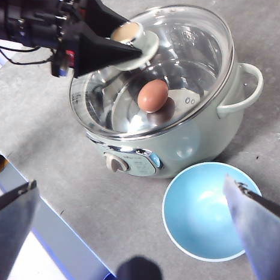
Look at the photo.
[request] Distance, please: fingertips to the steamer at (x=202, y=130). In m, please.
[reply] 0.216 m
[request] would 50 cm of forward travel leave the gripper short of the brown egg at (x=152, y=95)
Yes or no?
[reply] no
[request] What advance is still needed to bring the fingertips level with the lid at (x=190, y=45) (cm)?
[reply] 32.4 cm
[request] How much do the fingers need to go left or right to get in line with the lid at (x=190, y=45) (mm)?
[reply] 87 mm right
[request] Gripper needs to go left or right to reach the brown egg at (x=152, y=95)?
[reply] right
